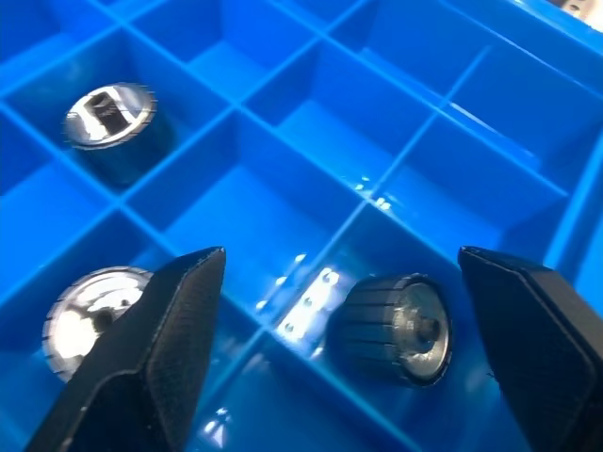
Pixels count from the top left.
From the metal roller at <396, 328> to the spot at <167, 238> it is 8.6 cm.
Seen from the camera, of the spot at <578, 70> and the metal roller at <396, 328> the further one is the spot at <578, 70>.
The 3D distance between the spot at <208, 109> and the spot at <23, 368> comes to 10.3 cm.
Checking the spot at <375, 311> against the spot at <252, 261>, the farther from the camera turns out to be the spot at <252, 261>.
